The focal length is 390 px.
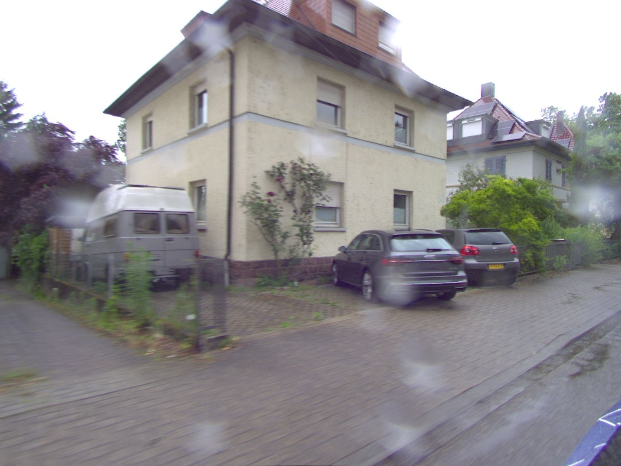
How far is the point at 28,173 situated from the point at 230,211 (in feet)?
48.0

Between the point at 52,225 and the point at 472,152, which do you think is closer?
the point at 52,225

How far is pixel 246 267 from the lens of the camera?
9464mm

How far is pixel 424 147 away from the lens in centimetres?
1457

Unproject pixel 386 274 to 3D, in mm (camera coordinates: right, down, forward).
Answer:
(1348, 710, 6891)

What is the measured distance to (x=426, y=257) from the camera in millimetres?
6914

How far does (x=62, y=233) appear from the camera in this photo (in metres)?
14.2

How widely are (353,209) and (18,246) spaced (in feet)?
46.1

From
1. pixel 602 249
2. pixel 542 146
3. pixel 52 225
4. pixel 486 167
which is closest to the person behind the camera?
pixel 52 225

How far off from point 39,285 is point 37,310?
726cm

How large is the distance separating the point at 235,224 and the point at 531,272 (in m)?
8.93

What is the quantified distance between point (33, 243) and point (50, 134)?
8309 mm

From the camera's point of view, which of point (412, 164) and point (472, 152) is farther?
point (472, 152)

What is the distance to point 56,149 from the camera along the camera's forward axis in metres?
19.5

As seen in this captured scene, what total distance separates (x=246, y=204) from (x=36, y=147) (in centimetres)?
1562

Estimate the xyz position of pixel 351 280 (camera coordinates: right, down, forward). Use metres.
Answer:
(0.94, 1.07, 9.02)

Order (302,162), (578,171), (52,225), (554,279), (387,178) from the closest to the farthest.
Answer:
(302,162) → (554,279) → (387,178) → (52,225) → (578,171)

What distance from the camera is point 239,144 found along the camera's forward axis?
9716 mm

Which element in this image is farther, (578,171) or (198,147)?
(578,171)

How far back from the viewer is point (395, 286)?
6.85m

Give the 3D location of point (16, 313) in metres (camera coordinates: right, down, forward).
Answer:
(-7.30, 1.92, 9.42)

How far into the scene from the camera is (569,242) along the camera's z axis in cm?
1544

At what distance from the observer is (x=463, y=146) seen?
2723 centimetres
